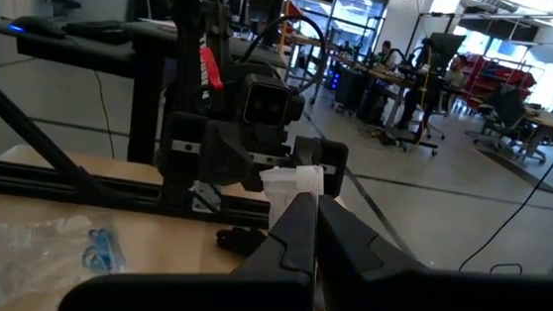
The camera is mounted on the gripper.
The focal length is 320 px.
From where this photo was taken, how far away is point (x=58, y=105)?
2.76 meters
Along the viewing direction, how far away is point (x=48, y=155)?
0.52 meters
Please tell me the depth of point (x=484, y=30) as seen from the camera.
4.85 meters
what is distance of point (x=248, y=138) to the camera
0.33 meters
Depth estimate for point (x=451, y=128), please.
5.21 meters
